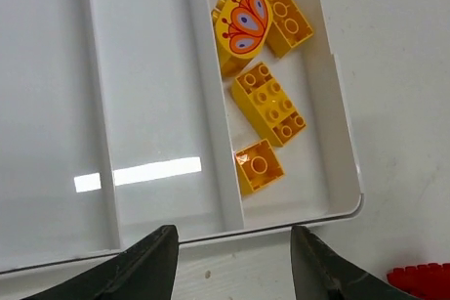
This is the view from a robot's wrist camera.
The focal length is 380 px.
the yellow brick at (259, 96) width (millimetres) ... 36
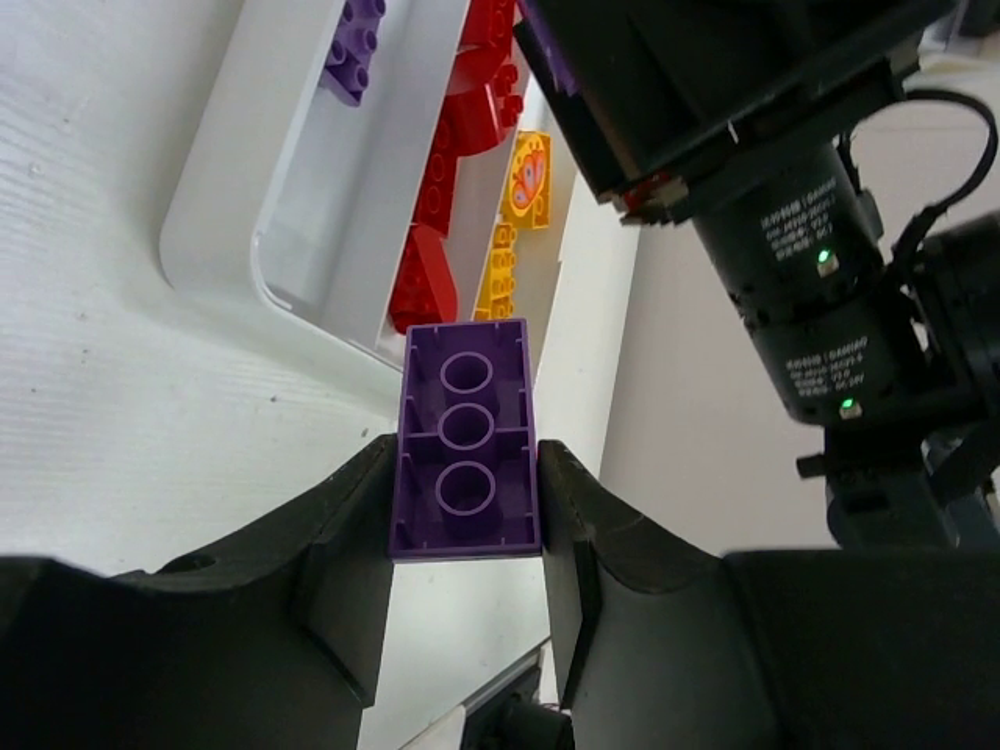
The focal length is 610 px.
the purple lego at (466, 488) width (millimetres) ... 31
